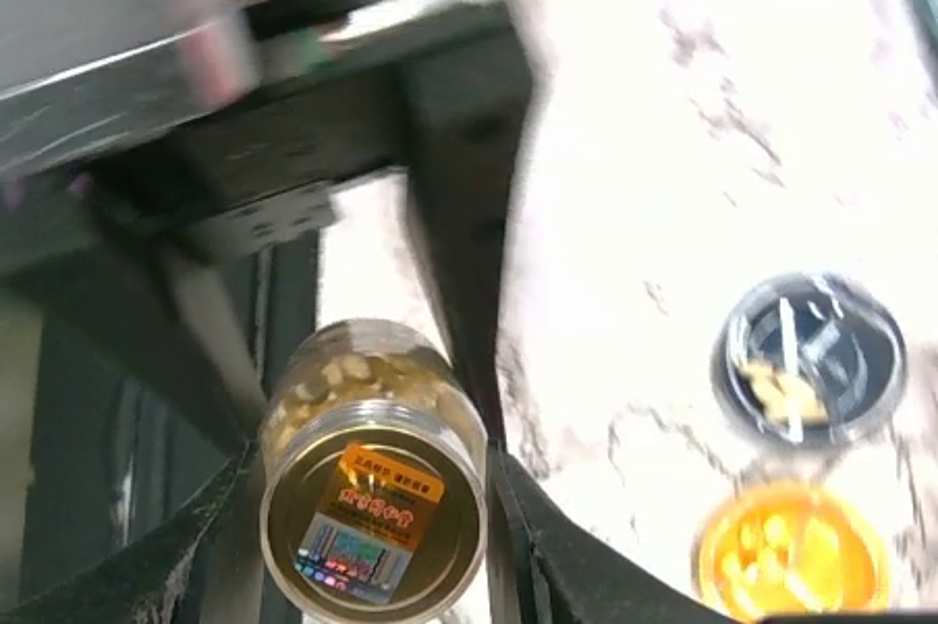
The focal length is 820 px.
What's the forward offset of the lid @ x=787, y=550 from the fingertips along the tool axis? Tell me briefly.

The axial distance from the jaws to the lid @ x=787, y=550 is 81 mm.

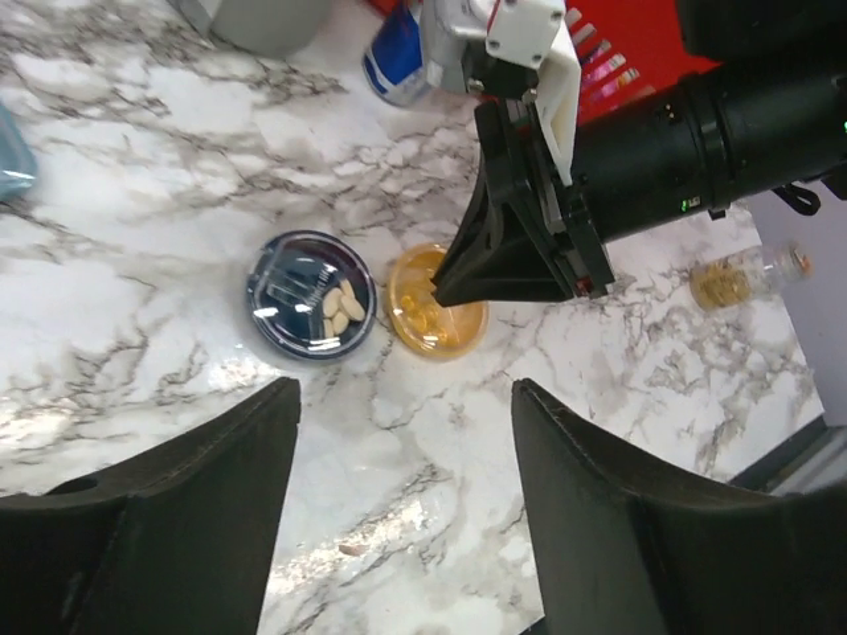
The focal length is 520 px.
What's the forward offset of the pale pill @ x=351, y=307 from the fingertips along the tool axis? Tell me briefly.

The axial distance from the jaws to the pale pill @ x=351, y=307 is 117 mm.

